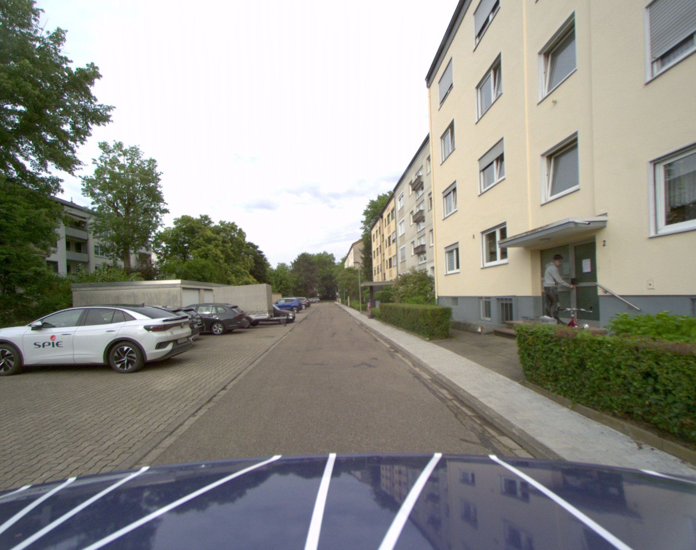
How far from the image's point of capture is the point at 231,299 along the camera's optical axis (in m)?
17.3

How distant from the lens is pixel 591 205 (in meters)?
7.28

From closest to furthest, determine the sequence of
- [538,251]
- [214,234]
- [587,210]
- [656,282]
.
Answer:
[656,282]
[587,210]
[538,251]
[214,234]

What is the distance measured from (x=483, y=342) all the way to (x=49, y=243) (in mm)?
24671

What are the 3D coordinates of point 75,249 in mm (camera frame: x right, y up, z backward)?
(-33378, 3113, -36844)

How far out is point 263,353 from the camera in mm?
9561

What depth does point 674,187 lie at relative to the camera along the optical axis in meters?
5.96

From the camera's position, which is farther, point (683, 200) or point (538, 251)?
point (538, 251)

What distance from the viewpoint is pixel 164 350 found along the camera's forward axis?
6.99m

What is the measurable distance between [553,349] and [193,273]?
3328 cm

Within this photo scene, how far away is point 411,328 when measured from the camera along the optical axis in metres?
10.9

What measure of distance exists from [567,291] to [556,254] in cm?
119

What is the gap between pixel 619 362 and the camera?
10.3 ft

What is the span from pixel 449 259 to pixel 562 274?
7556 mm

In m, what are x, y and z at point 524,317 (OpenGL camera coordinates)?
(5.29, -1.33, -9.60)

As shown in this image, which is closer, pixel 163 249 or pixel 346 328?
pixel 346 328

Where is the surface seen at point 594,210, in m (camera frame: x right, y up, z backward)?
(5.36, 1.36, -7.20)

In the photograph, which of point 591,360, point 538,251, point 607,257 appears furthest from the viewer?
point 538,251

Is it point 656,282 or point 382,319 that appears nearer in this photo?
point 656,282

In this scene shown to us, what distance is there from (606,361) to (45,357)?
10049mm

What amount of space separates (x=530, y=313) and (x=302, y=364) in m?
6.78

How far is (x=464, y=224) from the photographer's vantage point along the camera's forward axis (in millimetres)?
13644

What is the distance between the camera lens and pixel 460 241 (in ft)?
46.1
